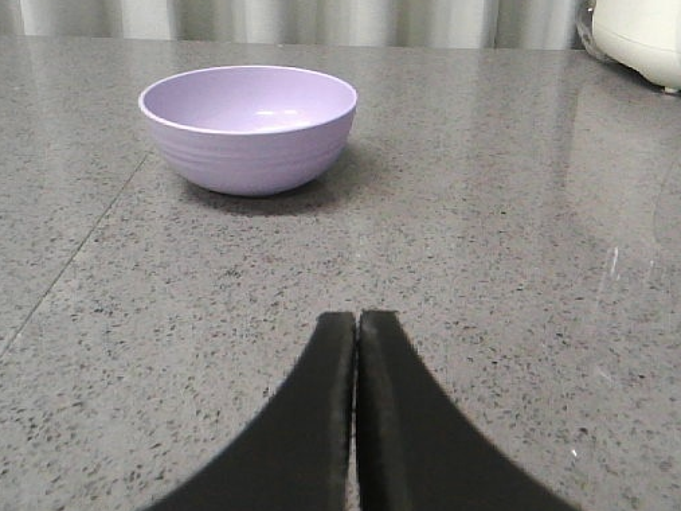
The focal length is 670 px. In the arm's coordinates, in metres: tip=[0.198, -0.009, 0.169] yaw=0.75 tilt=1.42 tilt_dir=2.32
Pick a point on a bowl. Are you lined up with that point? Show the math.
Bowl: at (227, 135)
Spot straight below the gripper: below the picture
Error right in the picture ~ -0.066 m
Error up in the picture ~ 0.234 m
Picture right, in the arm's axes = (cos(yaw), sin(yaw)) = (cos(0.75), sin(0.75)) = (0.732, 0.682)
Picture up, in the arm's axes = (-sin(yaw), cos(yaw)) = (-0.682, 0.732)
Move = error right * picture right + error up * picture up = -0.066 * (0.732, 0.682) + 0.234 * (-0.682, 0.732) = (-0.208, 0.126) m
New position = tip + move = (0.198, -0.009) + (-0.208, 0.126) = (-0.010, 0.117) m
Distance to move = sqrt((-0.208)**2 + 0.126**2) = 0.243 m
Lined up (within 0.02 m)? 0.243 >= 0.02, so no
